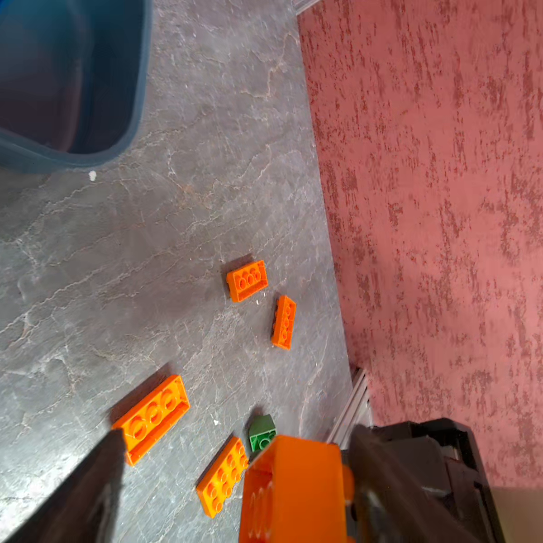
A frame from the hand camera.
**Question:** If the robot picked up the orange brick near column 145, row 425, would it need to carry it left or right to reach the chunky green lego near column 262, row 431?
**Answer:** right

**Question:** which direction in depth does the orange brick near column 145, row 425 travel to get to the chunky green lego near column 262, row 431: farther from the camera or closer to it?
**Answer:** farther

